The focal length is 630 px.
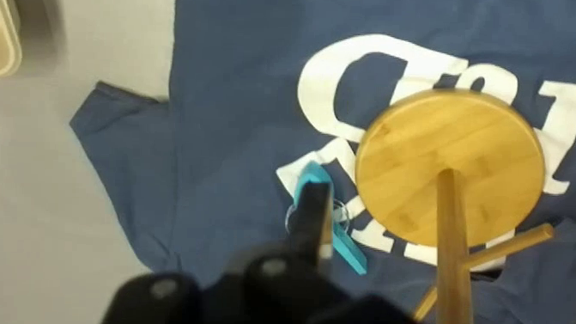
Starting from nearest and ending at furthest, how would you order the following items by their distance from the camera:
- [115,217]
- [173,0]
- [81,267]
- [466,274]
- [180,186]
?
1. [466,274]
2. [173,0]
3. [180,186]
4. [115,217]
5. [81,267]

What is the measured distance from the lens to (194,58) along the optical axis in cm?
54.7

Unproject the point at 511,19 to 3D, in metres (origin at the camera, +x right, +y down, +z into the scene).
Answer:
(0.176, -0.113, 0.474)

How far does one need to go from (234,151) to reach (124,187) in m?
0.12

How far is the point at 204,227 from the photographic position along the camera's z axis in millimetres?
657

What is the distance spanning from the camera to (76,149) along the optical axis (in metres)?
0.63

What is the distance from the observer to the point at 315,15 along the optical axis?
505 mm

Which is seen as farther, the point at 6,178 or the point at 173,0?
the point at 6,178

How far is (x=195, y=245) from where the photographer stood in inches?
26.47

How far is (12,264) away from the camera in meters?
0.74

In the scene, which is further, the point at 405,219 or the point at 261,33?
the point at 405,219

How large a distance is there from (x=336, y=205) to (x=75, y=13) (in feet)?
0.93

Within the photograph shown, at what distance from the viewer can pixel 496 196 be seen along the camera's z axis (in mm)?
556

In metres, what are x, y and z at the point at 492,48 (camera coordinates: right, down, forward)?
(0.165, -0.092, 0.490)

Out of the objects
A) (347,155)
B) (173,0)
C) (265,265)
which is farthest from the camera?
(347,155)

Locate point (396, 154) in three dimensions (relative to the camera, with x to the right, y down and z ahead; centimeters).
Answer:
(9.6, -0.7, 55.1)

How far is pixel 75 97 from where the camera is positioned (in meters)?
0.60

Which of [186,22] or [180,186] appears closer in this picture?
[186,22]

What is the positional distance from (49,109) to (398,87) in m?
0.32

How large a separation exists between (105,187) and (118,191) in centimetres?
1.7

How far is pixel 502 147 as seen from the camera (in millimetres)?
526

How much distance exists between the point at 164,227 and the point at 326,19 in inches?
11.34

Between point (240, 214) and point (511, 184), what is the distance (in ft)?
0.87
